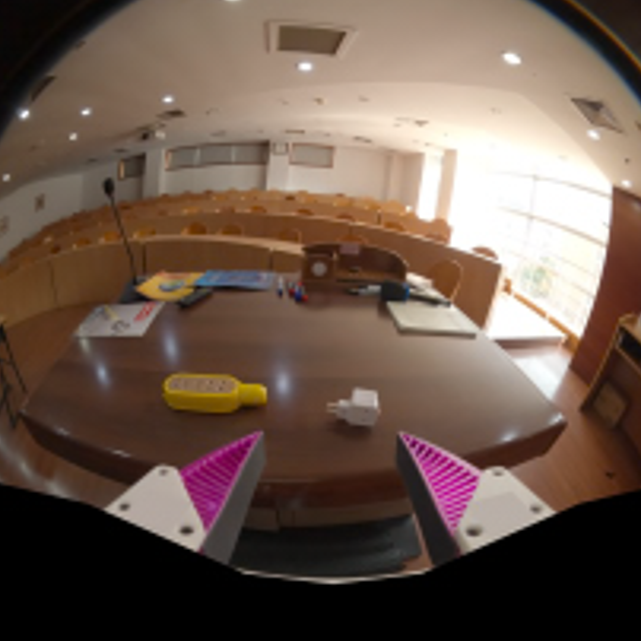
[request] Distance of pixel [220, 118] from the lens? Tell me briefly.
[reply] The camera is separated from pixel [220, 118] by 136.3 in.
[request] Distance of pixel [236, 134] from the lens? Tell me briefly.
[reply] The camera is separated from pixel [236, 134] by 196.2 in.
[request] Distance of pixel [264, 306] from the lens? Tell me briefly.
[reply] The camera is separated from pixel [264, 306] by 32.0 in.
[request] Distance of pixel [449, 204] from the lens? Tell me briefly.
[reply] The camera is separated from pixel [449, 204] by 202.6 in.
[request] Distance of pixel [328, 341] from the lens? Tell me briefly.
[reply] The camera is separated from pixel [328, 341] by 26.0 in.
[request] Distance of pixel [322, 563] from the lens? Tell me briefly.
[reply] The camera is separated from pixel [322, 563] by 32.4 in.
